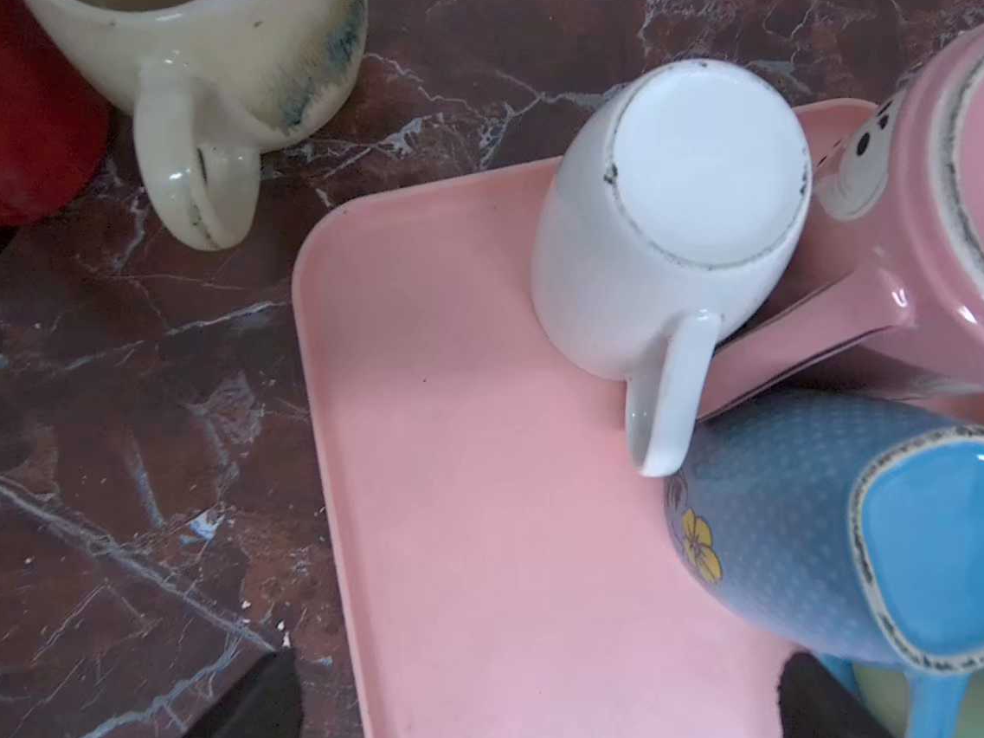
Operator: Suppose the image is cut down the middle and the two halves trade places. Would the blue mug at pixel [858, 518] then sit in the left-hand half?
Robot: yes
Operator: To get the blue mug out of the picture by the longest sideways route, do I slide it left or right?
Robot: left
